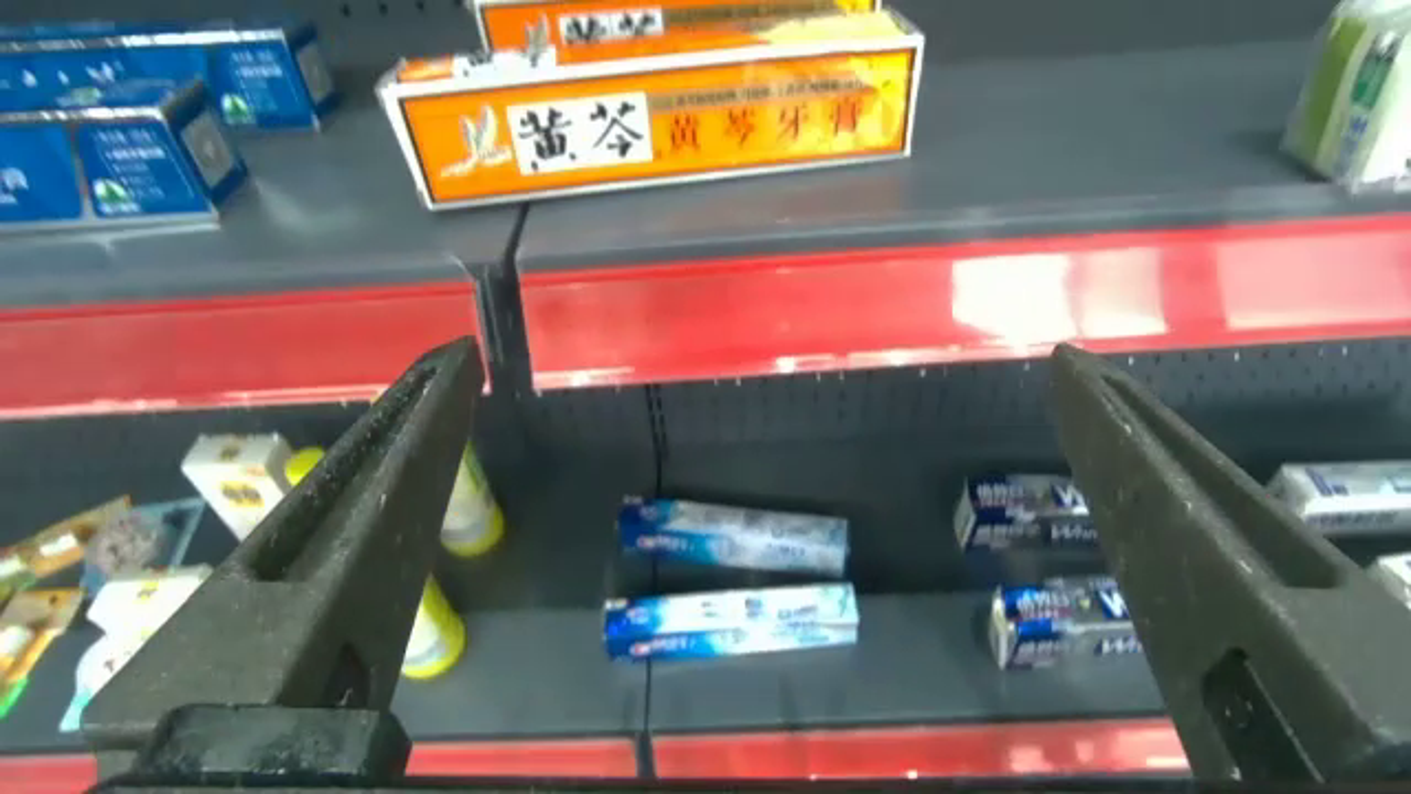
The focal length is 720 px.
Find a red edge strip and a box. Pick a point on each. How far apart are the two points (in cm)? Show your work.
Red edge strip: at (1262, 283), depth ≈ 23.1 cm
Box: at (521, 129), depth ≈ 25.2 cm
Difference across the image ≈ 25.1 cm
Depth difference = 25.2 - 23.1 = 2.1 cm
Straight-line distance = sqrt(difference across the image^2 + depth difference^2) = sqrt(25.1^2 + 2.1^2) = 25.2 cm
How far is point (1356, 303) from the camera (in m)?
0.23
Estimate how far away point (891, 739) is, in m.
0.52
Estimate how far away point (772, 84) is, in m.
0.25
